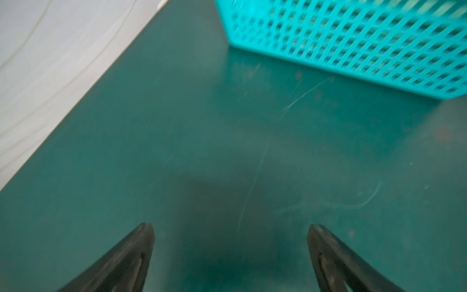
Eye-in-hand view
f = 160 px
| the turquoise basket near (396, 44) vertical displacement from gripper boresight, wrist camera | 3.8 inches up |
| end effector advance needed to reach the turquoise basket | 4.0 inches |
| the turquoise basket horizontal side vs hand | Right |
